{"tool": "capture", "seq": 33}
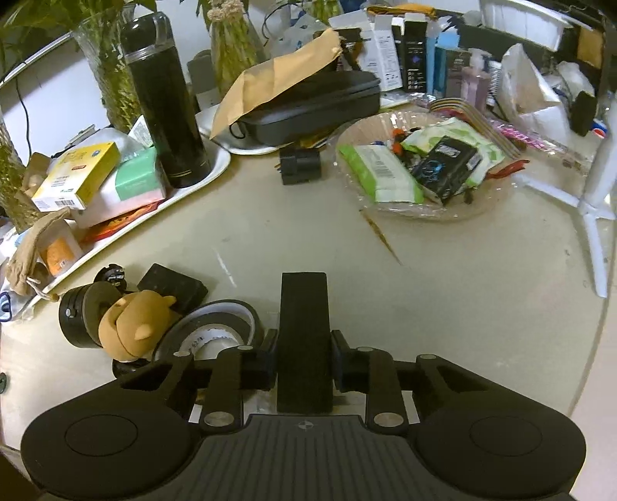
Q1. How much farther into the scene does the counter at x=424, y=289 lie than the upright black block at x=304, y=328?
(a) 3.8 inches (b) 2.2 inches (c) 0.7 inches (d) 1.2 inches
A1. a

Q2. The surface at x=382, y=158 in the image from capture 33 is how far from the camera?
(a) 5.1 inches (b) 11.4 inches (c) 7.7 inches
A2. b

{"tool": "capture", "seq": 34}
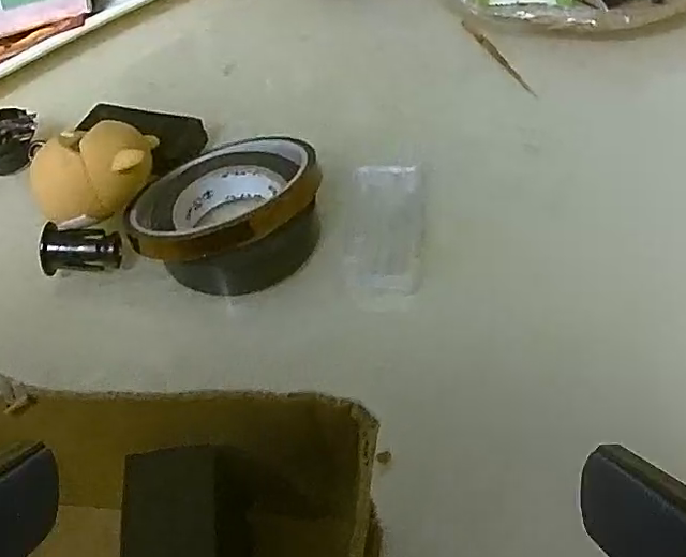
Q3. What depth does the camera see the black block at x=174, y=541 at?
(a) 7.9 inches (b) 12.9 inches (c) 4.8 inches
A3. a

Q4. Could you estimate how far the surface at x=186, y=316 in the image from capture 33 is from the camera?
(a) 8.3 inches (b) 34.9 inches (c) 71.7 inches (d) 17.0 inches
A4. a

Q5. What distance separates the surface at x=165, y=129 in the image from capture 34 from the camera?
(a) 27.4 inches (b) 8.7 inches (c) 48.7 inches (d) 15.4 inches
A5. d

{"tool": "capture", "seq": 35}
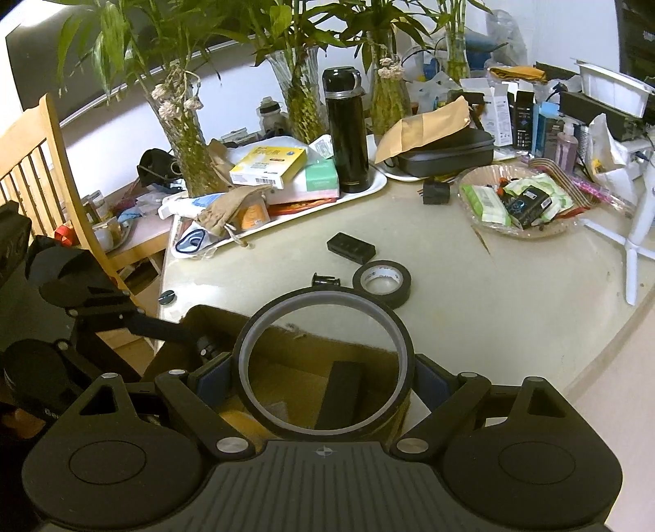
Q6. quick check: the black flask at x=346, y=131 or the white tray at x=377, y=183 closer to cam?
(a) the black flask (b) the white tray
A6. a

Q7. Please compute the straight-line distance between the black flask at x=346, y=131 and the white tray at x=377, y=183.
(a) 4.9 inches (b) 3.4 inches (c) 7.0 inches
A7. a

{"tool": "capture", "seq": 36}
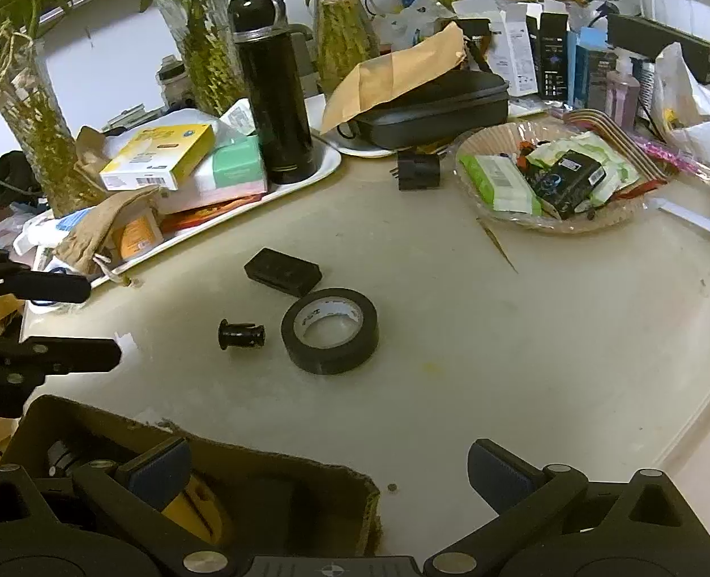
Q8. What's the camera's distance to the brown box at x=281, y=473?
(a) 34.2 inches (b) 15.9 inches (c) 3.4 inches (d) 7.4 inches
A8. d

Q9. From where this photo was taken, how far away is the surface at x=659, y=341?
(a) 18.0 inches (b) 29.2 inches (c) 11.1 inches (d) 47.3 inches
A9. c

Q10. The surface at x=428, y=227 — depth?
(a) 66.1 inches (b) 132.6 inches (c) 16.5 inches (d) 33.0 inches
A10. c

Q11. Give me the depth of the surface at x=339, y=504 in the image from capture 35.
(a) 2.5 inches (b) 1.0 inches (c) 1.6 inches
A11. c

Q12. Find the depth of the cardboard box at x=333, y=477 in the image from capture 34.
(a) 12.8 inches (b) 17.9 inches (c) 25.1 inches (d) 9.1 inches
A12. d

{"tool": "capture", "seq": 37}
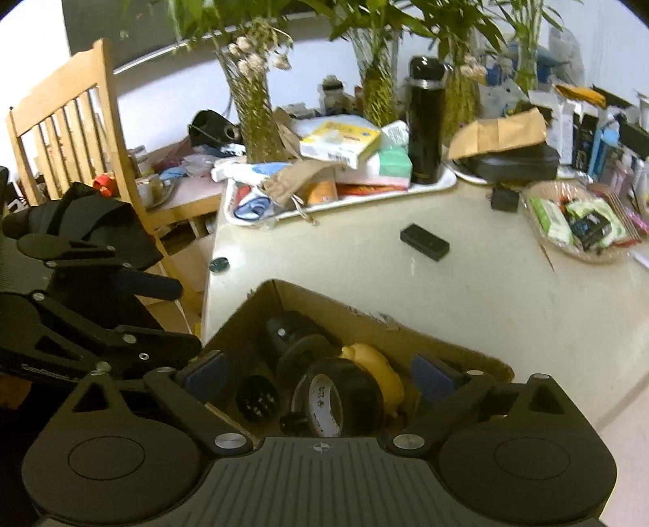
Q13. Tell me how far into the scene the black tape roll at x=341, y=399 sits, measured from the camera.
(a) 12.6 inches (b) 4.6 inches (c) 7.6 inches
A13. c

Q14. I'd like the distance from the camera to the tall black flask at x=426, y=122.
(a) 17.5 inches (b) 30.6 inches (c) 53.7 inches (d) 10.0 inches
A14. a

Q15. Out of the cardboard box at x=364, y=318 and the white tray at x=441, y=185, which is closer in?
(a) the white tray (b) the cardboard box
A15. b

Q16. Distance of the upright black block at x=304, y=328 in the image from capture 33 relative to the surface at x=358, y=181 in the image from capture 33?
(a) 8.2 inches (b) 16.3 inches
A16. a

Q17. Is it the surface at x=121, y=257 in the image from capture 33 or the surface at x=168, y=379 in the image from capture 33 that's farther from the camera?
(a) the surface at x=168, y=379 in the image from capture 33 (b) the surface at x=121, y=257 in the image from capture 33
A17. b

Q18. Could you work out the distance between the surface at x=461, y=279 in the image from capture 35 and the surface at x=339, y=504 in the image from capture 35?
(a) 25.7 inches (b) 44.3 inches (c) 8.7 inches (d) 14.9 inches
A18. d

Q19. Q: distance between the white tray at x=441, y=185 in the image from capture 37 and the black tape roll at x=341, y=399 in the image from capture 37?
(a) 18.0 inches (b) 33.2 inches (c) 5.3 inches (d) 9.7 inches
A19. a

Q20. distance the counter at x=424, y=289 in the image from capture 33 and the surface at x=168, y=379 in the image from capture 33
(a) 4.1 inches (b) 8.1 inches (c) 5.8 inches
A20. b

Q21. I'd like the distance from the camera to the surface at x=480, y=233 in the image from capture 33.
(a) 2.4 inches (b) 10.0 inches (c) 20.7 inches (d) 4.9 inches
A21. b

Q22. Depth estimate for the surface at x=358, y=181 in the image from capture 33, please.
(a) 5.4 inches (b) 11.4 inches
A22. b

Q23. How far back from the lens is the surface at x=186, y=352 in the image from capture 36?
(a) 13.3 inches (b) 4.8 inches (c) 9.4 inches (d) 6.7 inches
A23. a

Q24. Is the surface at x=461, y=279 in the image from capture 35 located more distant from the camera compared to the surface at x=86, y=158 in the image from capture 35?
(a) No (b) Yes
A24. a

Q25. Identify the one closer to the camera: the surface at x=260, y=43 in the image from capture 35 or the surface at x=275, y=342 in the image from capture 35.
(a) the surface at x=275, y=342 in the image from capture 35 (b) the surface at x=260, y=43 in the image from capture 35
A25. a

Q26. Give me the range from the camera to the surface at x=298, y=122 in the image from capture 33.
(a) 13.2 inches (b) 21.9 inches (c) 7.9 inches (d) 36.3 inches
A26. a

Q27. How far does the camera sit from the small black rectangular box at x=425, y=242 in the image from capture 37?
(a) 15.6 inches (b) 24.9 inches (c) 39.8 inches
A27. a

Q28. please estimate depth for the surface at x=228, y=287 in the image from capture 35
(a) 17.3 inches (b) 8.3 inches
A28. a

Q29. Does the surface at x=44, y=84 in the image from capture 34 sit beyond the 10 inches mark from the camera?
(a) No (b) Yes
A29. b

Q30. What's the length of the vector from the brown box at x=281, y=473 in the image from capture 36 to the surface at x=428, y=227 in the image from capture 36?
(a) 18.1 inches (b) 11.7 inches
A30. b

